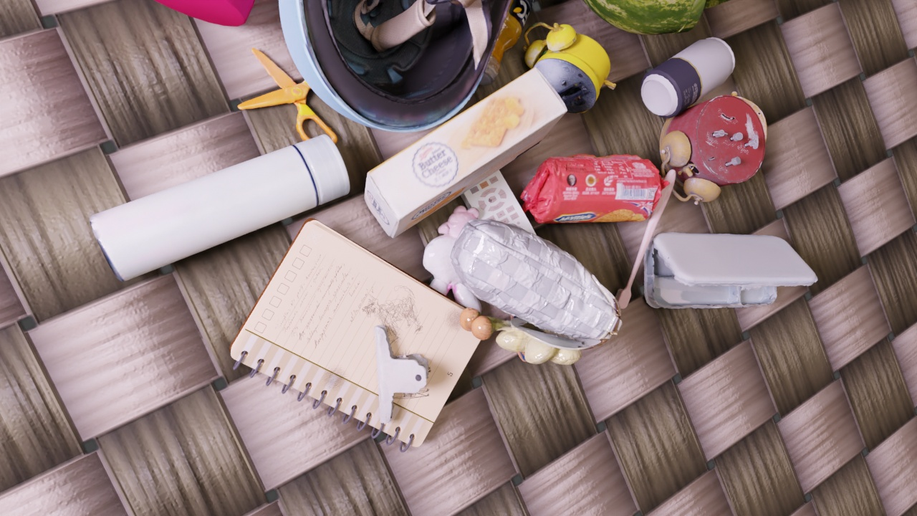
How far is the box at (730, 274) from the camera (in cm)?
82.1
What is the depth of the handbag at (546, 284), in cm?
66.7
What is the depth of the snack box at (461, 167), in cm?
67.8
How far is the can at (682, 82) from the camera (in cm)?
83.7
